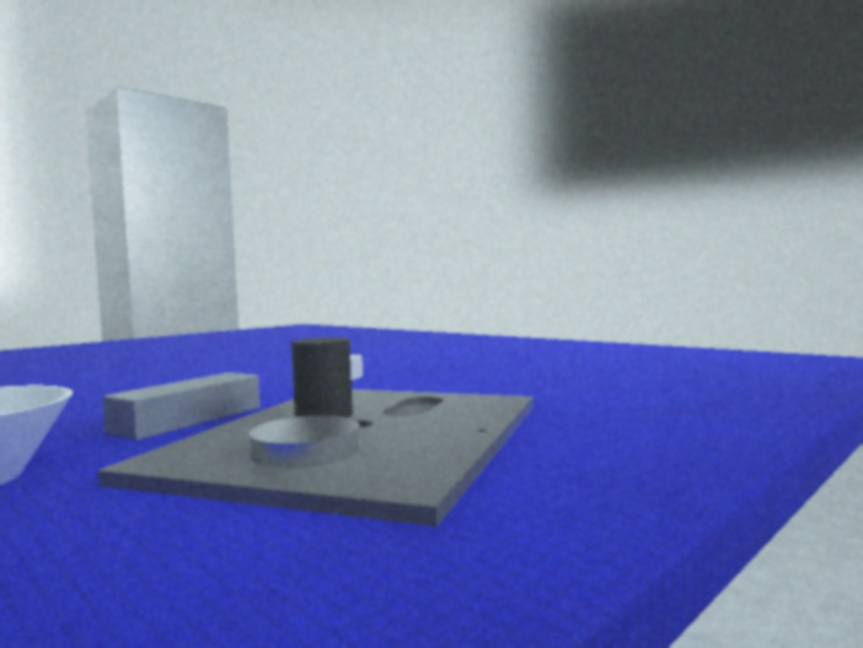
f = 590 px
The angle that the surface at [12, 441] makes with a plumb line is 33°.
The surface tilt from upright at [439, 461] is 90°.
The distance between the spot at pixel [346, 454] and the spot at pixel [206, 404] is 0.165 m.
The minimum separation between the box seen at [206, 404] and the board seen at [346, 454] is 0.029 m.
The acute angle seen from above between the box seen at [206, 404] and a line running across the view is 59°.
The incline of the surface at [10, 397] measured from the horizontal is 57°.
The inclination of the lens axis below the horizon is 4°.
